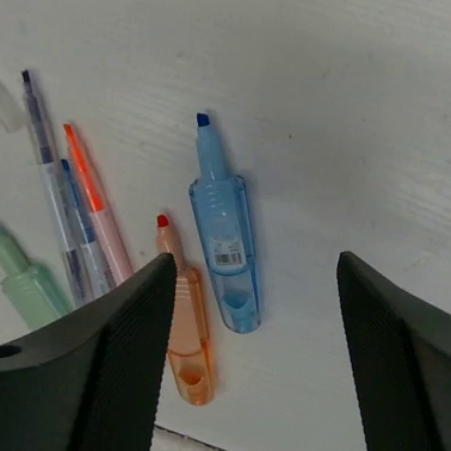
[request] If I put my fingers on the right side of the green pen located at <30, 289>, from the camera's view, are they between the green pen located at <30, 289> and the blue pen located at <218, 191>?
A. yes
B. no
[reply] A.
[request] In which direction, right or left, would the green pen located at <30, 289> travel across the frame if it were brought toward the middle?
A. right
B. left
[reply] A.
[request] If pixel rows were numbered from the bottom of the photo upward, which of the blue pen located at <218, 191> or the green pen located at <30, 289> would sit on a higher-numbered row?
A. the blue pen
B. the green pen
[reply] A.
